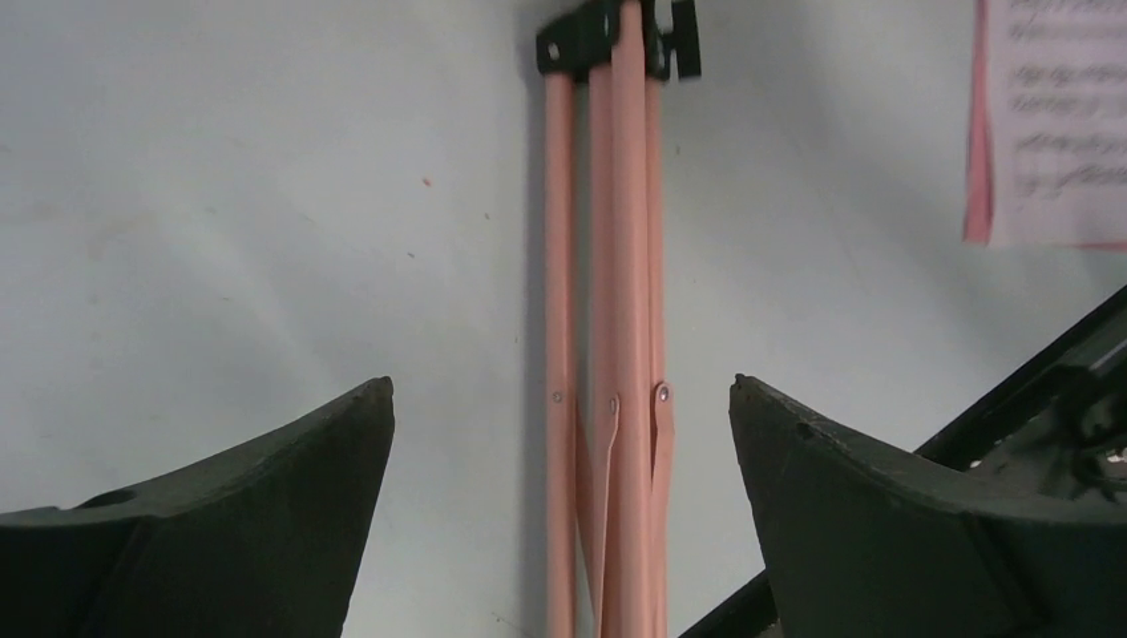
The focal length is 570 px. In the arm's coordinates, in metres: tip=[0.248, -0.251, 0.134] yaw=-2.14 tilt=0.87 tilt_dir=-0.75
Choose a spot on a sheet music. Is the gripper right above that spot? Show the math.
Sheet music: pixel (1054, 39)
Spot straight below the gripper: (508, 355)
Error right in the picture ≈ 0.318 m
Error up in the picture ≈ 0.180 m
Picture right, in the arm's axes = (cos(yaw), sin(yaw)) = (cos(-2.14), sin(-2.14)) = (-0.539, -0.842)
Picture up, in the arm's axes = (-sin(yaw), cos(yaw)) = (0.842, -0.539)
Move = error right × picture right + error up × picture up = 0.318 × (-0.539, -0.842) + 0.180 × (0.842, -0.539) = (-0.020, -0.365) m
Target = tip + move = (0.248, -0.251) + (-0.020, -0.365) = (0.228, -0.616) m
Distance to move = √((-0.020)² + (-0.365)²) = 0.366 m
Lined up (within 0.02 m)? 0.366 ≥ 0.02, so no
